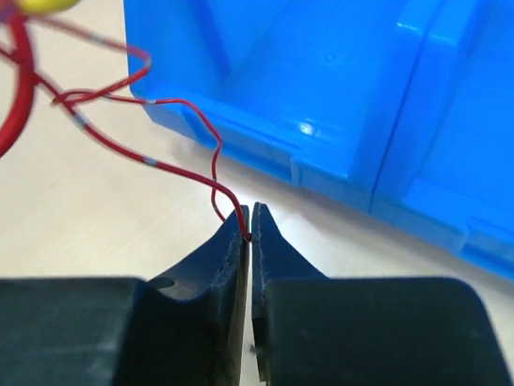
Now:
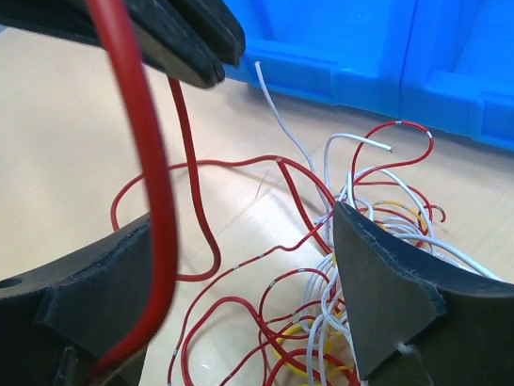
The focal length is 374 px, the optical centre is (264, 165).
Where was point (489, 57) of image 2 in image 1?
[470, 132]
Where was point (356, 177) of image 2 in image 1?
hidden
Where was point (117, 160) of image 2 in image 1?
[36, 214]
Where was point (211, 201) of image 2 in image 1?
hidden
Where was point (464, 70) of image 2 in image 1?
[443, 145]
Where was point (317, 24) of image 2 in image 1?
[283, 62]
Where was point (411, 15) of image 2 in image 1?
[395, 117]
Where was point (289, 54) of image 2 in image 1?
[244, 126]
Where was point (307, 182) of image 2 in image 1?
hidden
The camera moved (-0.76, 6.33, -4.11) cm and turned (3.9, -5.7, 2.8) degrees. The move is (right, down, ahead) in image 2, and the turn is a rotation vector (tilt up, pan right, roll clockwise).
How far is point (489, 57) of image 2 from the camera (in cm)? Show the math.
Same point in image 1: (470, 132)
Lens distortion: small
Corrected for the turn = (470, 132) rotated by (-3.9, 5.7, -2.8) degrees = (519, 145)
Parallax in y = 145 - 57 = 88 px
Pixels from centre = 145 - 165 = -20 px
Depth = (focal length * move down - pixels from centre * move ahead) / parallax = (374 * 6.33 - (-20) * (-4.11)) / 88 = (2367.42 - 82.2) / 88 = 2285.22 / 88 = 26.0 cm
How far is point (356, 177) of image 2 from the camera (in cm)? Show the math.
Same point in image 1: hidden, so can't triangulate
Depth by eye ≈ 23.5 cm
